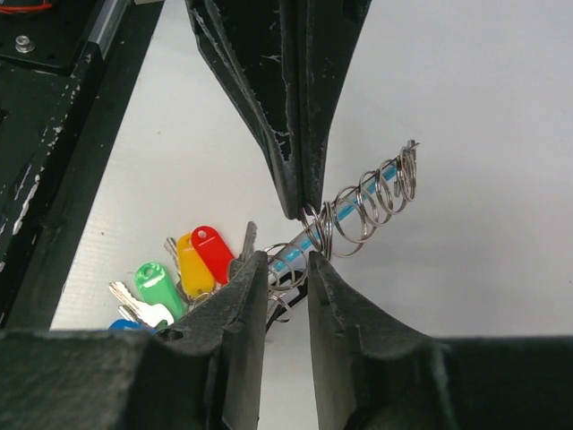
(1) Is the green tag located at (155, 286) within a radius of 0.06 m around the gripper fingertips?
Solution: Nope
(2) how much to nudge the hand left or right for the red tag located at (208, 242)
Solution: 0.059 m left
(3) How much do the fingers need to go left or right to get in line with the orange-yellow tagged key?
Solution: 0.064 m left
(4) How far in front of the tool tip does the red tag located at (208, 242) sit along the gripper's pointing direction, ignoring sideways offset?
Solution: Roughly 0.082 m
